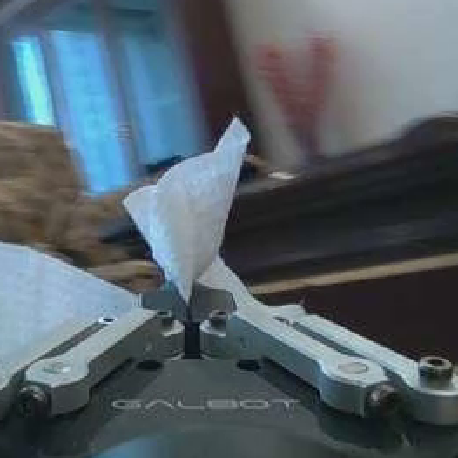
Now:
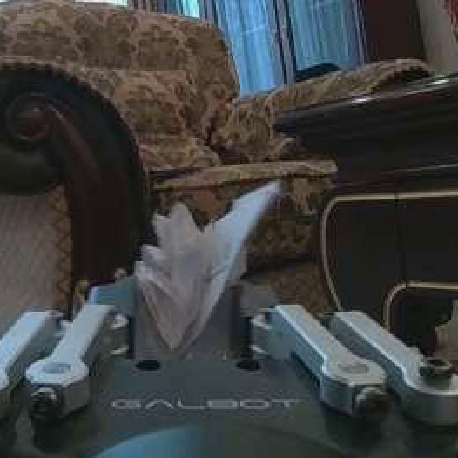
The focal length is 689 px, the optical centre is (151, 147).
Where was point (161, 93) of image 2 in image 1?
[6, 201]
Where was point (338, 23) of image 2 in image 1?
[179, 119]
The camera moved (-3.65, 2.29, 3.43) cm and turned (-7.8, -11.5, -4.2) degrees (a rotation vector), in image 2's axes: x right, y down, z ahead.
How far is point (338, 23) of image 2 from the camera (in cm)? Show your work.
Same point in image 1: (179, 119)
Lens distortion: small
Without the rotation = (179, 119) rotated by (7.8, 11.5, 4.2) degrees = (328, 29)
Parallax in x = 328 − 338 = -10 px
Pixels from centre = 328 − 151 = 177 px
Depth = (focal length × move right − pixels from centre × move ahead) / parallax = (689 × (-3.65) − 177 × 3.43) / (-10) = (-2514.85 − 607.11) / (-10) = -3121.96 / (-10) = 312.2 cm
